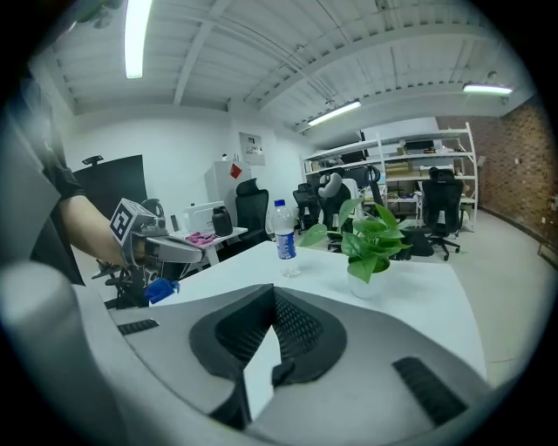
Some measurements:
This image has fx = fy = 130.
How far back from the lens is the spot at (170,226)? around 149.2 centimetres
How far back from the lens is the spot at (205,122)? around 171.9 centimetres
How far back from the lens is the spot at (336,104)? around 232.8 centimetres
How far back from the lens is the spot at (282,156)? around 291.3 centimetres
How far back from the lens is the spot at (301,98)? around 215.0 centimetres
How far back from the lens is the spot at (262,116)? around 233.3 centimetres
